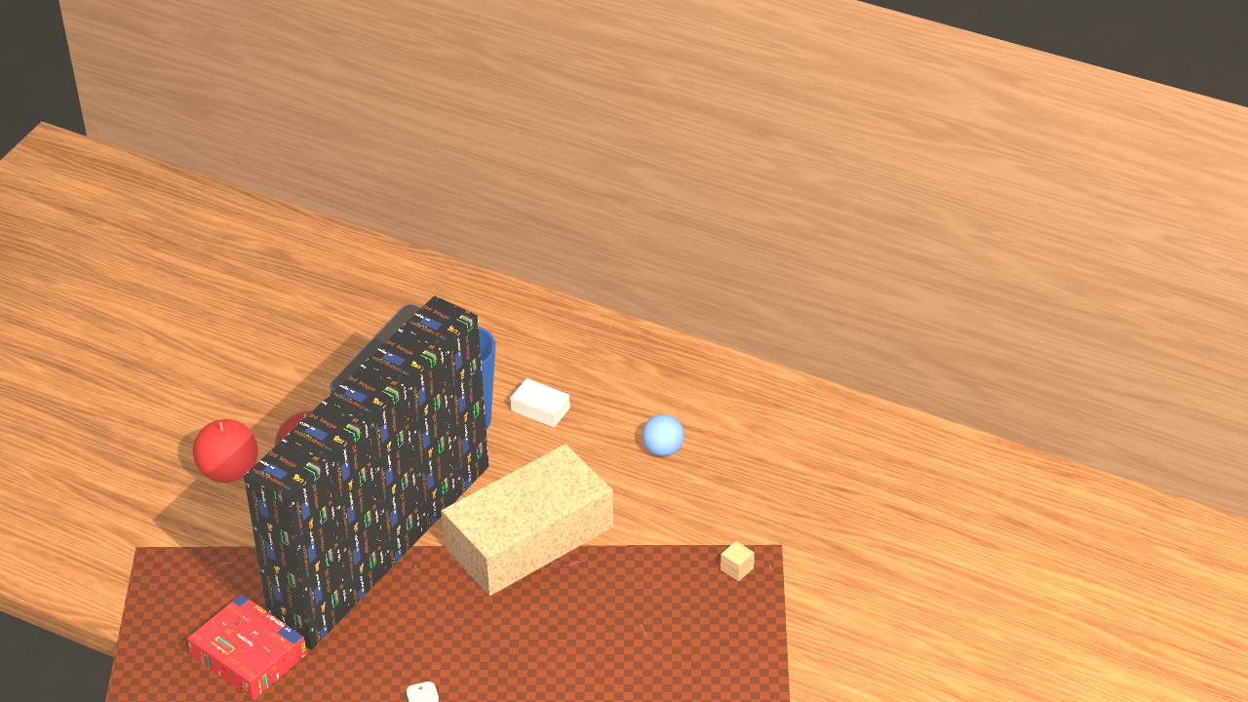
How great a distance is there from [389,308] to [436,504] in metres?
0.32

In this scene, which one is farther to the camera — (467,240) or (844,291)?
(467,240)

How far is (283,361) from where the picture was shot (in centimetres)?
268.2

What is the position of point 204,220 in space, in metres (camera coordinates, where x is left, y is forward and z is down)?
(0.475, 2.850, -0.147)

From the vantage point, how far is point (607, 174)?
2.73 metres

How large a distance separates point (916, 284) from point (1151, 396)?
0.872 feet

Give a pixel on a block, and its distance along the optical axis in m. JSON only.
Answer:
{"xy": [737, 561], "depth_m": 2.436}

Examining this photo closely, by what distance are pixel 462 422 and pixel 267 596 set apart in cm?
25.9

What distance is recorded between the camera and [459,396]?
245.0 centimetres

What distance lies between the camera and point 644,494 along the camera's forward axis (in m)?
2.53

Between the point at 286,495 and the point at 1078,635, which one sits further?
the point at 1078,635

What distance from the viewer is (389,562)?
8.064 ft

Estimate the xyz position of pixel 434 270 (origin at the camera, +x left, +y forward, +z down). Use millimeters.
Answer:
(210, 2783, -89)

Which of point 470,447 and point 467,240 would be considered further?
point 467,240

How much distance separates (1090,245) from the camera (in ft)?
8.13

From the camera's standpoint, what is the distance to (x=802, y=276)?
8.822 feet

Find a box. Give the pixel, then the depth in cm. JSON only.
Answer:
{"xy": [370, 470], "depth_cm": 235.4}

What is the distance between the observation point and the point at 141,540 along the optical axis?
2.50 metres

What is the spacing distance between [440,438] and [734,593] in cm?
32.3
